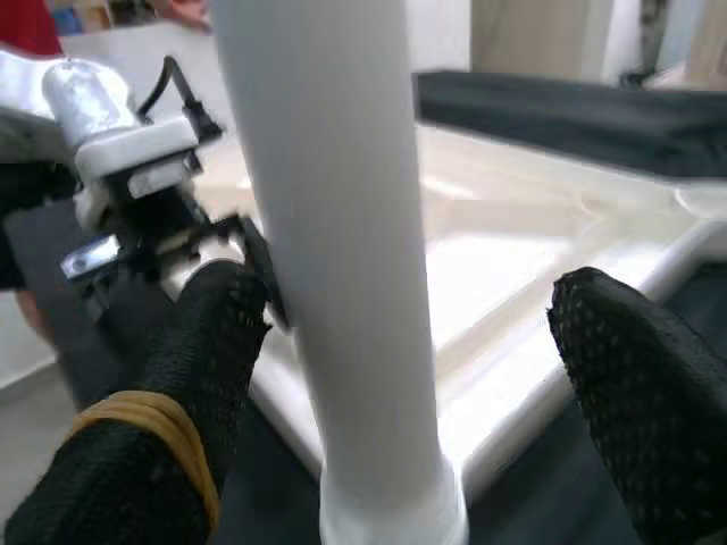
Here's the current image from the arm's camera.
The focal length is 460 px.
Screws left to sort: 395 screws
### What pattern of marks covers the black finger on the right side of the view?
Dots

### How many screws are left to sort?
395 screws

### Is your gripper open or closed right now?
Your gripper is open.

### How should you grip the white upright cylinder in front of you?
Around its sides, gently but firmly.

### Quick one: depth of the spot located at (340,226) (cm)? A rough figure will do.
9 centimetres.

